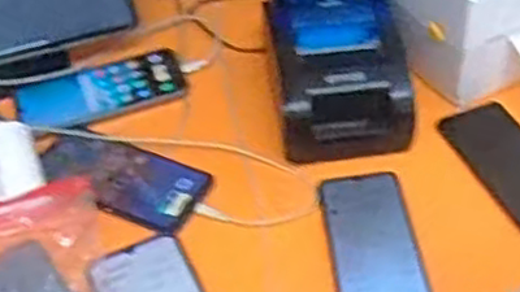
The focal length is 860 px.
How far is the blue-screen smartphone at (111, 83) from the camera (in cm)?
86.8
